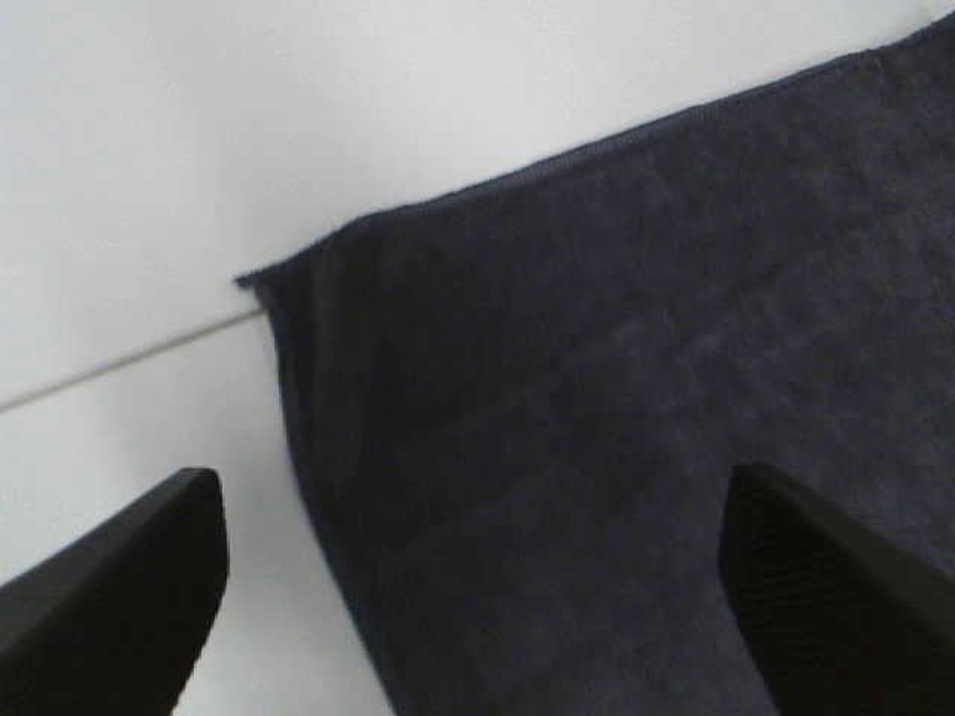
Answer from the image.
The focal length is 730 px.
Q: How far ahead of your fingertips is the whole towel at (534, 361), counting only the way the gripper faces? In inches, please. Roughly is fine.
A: Something like 5 inches.
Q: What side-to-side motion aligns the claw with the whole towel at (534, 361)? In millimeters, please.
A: 23 millimeters to the right, more or less.
